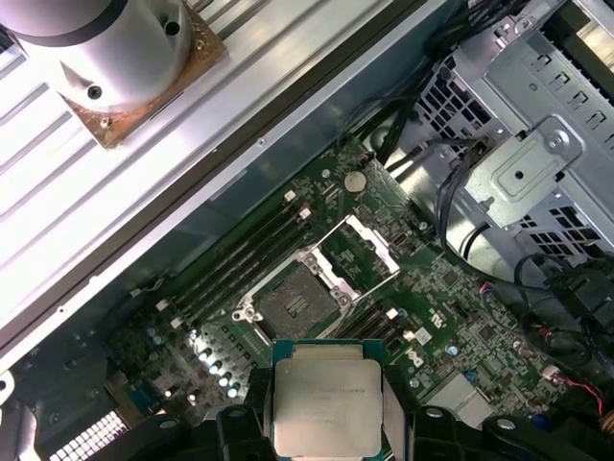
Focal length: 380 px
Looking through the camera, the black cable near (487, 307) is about thirty-four centimetres away.
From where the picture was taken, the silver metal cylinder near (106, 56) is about thirty-one centimetres away.
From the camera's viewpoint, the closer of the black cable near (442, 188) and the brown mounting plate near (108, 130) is the black cable.
